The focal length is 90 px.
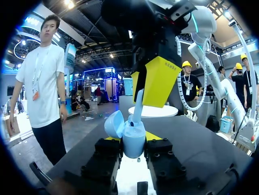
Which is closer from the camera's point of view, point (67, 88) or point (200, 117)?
point (200, 117)

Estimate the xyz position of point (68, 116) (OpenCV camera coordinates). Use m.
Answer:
(-2.290, 0.608, 2.308)

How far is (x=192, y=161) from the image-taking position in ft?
0.521

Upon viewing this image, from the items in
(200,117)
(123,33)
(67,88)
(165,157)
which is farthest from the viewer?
(123,33)

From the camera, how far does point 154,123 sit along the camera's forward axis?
54.1 centimetres

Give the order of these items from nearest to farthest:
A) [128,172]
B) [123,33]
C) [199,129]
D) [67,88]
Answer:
[128,172], [199,129], [67,88], [123,33]

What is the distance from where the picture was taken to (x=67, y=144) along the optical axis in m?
1.049

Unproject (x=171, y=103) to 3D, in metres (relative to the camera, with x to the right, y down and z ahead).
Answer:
(0.629, 0.058, 1.299)

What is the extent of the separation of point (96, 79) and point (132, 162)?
6138 mm

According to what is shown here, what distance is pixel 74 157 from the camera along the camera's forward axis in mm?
184

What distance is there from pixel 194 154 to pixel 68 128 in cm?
248.6

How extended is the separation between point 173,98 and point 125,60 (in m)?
5.827

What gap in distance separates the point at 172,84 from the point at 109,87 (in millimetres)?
5683

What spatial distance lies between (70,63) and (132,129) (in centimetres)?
359.5

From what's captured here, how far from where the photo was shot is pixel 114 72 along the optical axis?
557.8 cm

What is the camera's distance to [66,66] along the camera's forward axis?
219.7 centimetres

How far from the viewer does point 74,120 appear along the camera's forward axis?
7.663 ft

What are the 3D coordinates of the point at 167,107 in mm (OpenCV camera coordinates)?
(473, 119, 1135)

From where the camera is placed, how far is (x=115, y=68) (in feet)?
19.819

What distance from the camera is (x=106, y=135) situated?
0.383 metres

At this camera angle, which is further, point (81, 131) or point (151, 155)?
point (81, 131)

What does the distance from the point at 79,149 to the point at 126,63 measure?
258.49 inches

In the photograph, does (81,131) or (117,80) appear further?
(117,80)
